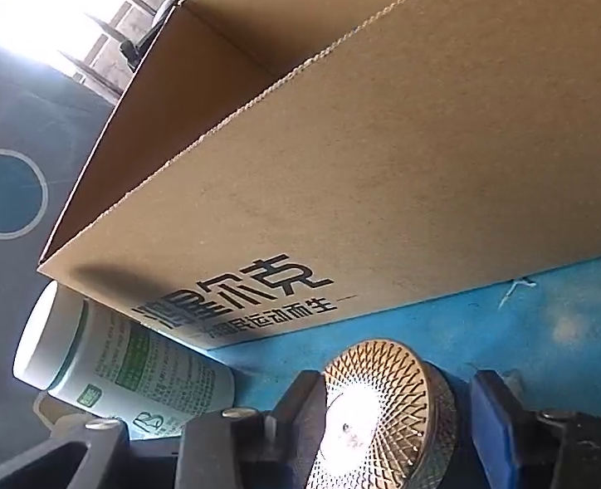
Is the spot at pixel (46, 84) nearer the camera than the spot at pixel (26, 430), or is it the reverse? The spot at pixel (26, 430).
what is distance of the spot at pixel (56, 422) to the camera ~1.34 meters.
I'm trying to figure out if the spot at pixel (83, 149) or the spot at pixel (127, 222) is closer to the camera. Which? The spot at pixel (127, 222).
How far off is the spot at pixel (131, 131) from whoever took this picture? ~0.39 meters.
